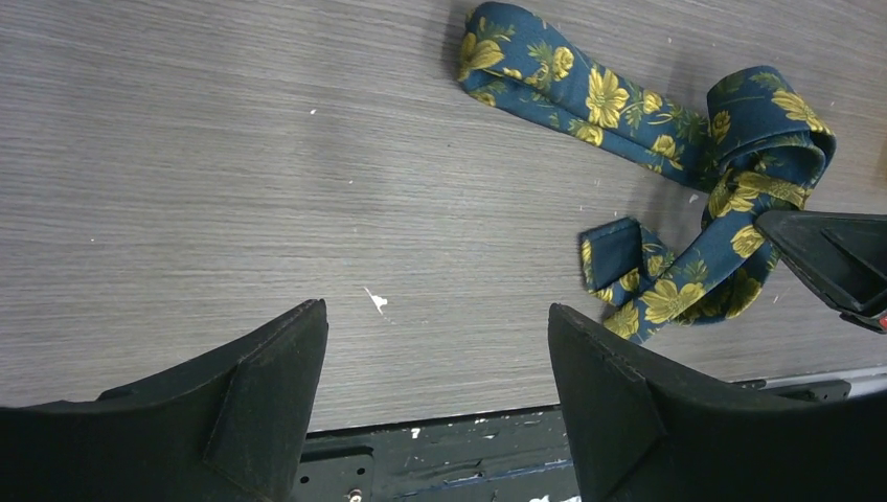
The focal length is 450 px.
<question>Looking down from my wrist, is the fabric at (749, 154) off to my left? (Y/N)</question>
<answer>N.</answer>
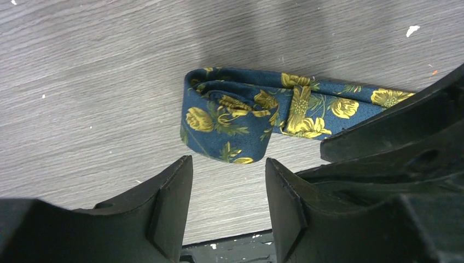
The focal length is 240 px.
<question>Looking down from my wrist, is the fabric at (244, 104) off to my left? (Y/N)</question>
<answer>N.</answer>
